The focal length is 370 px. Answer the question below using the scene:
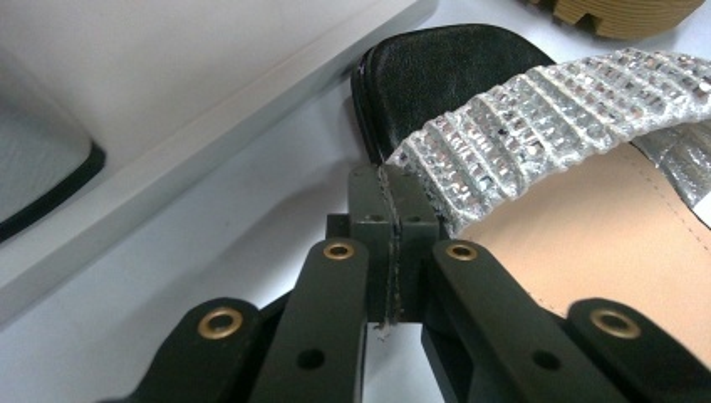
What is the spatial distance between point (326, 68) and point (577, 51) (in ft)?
0.39

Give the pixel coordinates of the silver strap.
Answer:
[545, 118]

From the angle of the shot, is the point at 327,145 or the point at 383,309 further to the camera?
the point at 327,145

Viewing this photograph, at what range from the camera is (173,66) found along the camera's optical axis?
0.12 meters

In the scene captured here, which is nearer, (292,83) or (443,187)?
(443,187)

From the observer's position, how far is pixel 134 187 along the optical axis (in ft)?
0.32

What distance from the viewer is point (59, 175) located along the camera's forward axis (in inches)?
3.59

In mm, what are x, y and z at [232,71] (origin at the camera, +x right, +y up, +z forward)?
(-41, 43, 121)

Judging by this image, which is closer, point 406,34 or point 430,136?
point 430,136

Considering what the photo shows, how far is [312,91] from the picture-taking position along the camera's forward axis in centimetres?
12.9

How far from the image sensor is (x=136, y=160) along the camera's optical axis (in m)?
0.10

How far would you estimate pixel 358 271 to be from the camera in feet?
0.21

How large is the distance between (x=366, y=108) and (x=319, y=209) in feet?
0.11

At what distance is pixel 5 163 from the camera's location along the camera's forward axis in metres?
0.08

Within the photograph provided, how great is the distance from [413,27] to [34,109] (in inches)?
5.15

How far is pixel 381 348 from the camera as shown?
0.331 feet

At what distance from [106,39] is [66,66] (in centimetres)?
1.5

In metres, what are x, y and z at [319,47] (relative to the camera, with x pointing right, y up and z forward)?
(-0.013, 0.054, 0.127)
